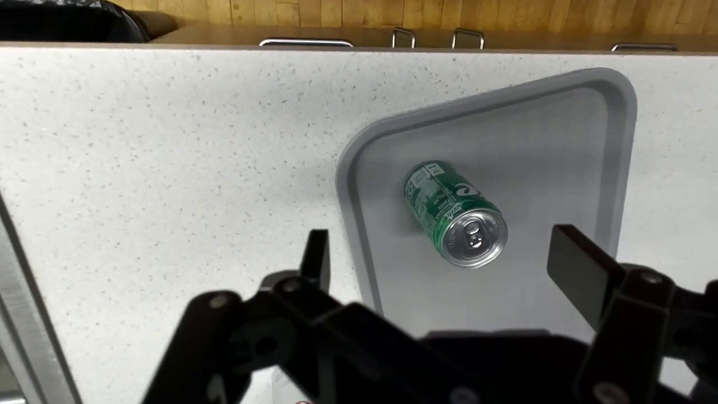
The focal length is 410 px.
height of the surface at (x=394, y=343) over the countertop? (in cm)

around 29.1 cm

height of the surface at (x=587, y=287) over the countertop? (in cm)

around 26.1 cm

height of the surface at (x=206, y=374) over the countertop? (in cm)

around 28.7 cm

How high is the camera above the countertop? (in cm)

around 35.0 cm

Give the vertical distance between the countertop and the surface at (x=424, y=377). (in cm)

around 30.2 cm

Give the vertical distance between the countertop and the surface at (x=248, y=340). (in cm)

around 26.8 cm

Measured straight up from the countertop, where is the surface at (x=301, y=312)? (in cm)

around 27.1 cm

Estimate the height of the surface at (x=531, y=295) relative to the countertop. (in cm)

around 0.0 cm

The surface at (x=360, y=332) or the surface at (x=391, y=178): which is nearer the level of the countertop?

the surface at (x=391, y=178)

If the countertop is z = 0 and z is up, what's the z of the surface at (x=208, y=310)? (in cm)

around 26.4 cm

